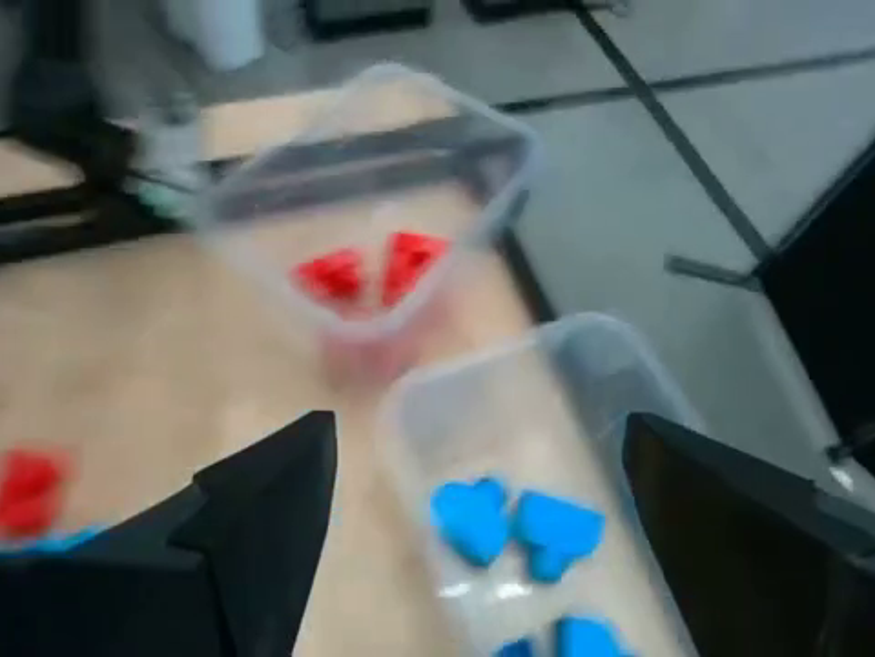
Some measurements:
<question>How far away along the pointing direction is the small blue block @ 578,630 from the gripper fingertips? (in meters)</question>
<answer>0.205 m</answer>
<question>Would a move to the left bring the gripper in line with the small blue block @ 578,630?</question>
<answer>no</answer>
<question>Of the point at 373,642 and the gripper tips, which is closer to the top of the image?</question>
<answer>the gripper tips</answer>
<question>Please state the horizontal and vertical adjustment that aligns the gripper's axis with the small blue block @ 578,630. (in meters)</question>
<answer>right 0.087 m, then down 0.276 m</answer>
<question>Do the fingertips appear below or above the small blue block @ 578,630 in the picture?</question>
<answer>above</answer>
